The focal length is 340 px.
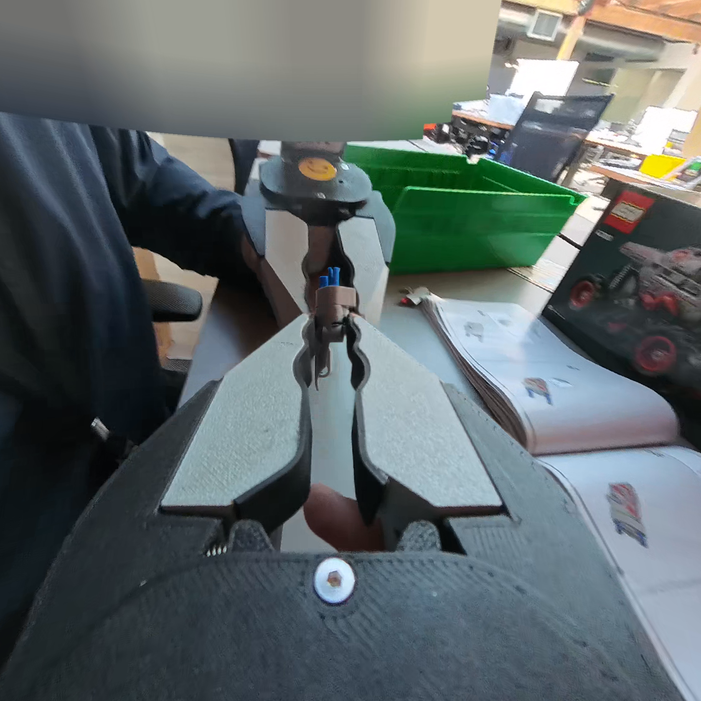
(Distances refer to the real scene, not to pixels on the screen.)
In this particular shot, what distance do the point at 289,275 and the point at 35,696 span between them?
0.518 feet

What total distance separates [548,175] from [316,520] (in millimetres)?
1744

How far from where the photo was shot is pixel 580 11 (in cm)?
516.4

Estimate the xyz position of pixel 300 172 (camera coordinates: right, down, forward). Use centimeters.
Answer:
(-3.4, -11.8, 21.9)

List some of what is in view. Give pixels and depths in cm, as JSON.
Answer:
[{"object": "dark set box", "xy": [647, 295], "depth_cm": 29.6}, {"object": "green bin", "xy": [474, 217], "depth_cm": 39.5}]

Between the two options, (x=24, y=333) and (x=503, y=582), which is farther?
(x=24, y=333)

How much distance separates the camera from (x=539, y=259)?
53.7cm

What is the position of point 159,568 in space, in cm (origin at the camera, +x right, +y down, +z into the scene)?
(-3.1, 3.5, 5.3)

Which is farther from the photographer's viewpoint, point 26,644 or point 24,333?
point 24,333

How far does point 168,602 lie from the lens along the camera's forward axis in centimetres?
4.6

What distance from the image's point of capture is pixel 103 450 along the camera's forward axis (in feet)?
0.67

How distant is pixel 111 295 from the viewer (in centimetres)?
20.7

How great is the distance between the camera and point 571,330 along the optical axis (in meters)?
0.36

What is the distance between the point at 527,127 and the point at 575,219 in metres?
1.15

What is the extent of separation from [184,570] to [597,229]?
0.41m

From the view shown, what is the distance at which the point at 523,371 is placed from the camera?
284 millimetres

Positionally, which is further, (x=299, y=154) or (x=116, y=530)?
(x=299, y=154)

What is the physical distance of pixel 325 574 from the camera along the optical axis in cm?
5.1
